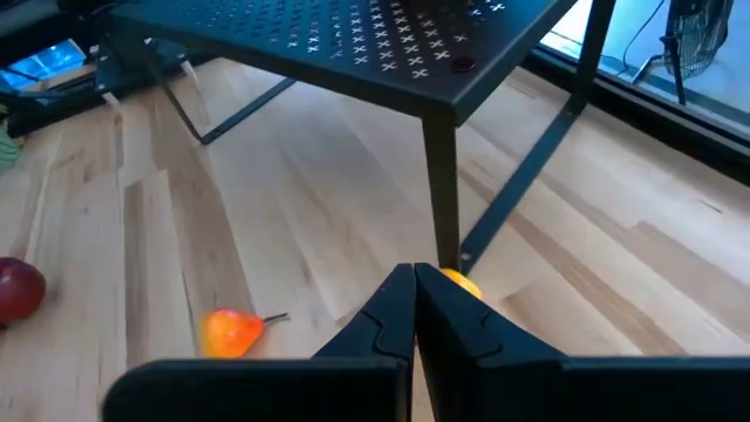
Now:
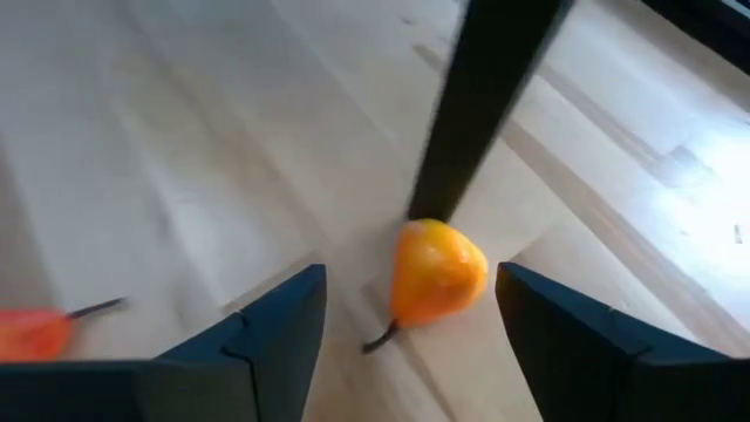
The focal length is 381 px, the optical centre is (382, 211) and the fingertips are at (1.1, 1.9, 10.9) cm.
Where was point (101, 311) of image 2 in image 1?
[277, 319]
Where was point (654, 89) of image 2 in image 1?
[625, 181]
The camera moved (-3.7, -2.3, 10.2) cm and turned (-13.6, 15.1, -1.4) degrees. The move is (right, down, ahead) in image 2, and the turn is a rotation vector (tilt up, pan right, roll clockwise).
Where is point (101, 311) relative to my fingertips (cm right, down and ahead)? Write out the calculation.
In image 1: (277, 319)
Lens distortion: small
Corrected for the turn = (277, 319) rotated by (13.6, -15.1, 1.4) degrees = (162, 228)
Disparity in y = 228 − 311 = -83 px
Pixels from centre = 228 − 211 = 17 px
Depth = (focal length × move down − pixels from centre × move ahead) ÷ disparity = (381 × (-2.3) − 17 × 10.2) ÷ (-83) = (-876.3 − 173.4) ÷ (-83) = -1049.7 ÷ (-83) = 12.6 cm
Right of the camera = (x − centre x) × depth ÷ focal length = (101 − 382) × 12.6 ÷ 381 = -9.3 cm
Down from the camera = (y − centre y) × depth ÷ focal length = (311 − 211) × 12.6 ÷ 381 = 3.3 cm
Offset = (right, down, depth) − fingertips = (-9.3, 3.3, 12.6) − (1.1, 1.9, 10.9) = (-10.4, 1.4, 1.7) cm
If I closed now, would that point be between the fingertips? no
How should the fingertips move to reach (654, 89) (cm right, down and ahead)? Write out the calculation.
In image 1: (625, 181)
Lens distortion: small
Corrected for the turn = (625, 181) rotated by (13.6, -15.1, 1.4) degrees = (510, 100)
Disparity in x = 510 − 654 = -144 px
Pixels from centre = 510 − 382 = 128 px
Depth = (focal length × move right − pixels from centre × move ahead) ÷ disparity = (381 × (-3.7) − 128 × 10.2) ÷ (-144) = (-1409.7 − 1305.6) ÷ (-144) = -2715.3 ÷ (-144) = 18.9 cm
Right of the camera ≈ 13.7 cm
Down from the camera ≈ -6.1 cm
Offset = (right, down, depth) − fingertips = (13.7, -6.1, 18.9) − (1.1, 1.9, 10.9) = (12.6, -8.0, 8.0) cm
If I closed now, would that point be between the fingertips? no
